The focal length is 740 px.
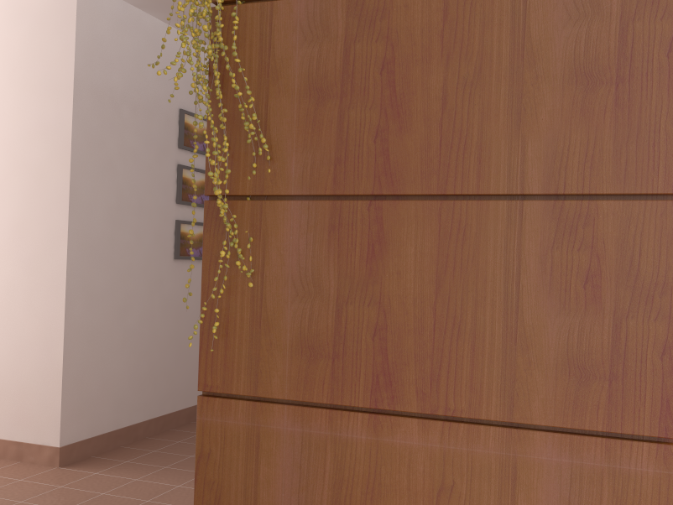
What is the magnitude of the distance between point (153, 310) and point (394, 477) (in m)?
3.36

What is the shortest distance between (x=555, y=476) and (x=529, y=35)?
766 millimetres

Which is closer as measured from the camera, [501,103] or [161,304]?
[501,103]

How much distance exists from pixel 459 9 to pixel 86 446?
3383 mm

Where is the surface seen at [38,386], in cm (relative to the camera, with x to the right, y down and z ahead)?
(-153, 69, 386)

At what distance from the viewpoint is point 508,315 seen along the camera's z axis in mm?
1301

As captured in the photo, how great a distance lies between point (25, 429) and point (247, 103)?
303 cm

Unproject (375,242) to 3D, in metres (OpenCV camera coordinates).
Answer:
(0.07, -0.02, 1.39)

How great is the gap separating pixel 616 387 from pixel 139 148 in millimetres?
3599

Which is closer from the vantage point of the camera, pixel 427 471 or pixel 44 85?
pixel 427 471

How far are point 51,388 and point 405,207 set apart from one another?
9.90 ft

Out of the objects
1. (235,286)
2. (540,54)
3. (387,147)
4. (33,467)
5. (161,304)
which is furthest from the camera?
(161,304)

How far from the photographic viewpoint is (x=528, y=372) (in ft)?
4.22

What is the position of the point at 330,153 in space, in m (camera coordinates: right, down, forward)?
(-0.01, -0.19, 1.43)

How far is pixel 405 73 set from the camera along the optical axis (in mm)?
1380

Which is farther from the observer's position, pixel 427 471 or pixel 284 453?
pixel 284 453

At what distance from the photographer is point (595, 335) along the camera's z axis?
4.09 feet

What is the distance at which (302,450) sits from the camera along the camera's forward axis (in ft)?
4.72

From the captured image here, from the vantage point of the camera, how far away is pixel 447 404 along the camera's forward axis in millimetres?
1338

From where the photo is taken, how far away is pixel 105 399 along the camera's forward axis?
4122 millimetres

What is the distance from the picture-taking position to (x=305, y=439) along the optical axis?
1.44 metres

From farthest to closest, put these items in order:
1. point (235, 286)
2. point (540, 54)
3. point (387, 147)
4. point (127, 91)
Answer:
point (127, 91), point (235, 286), point (387, 147), point (540, 54)

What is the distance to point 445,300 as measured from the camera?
1343mm
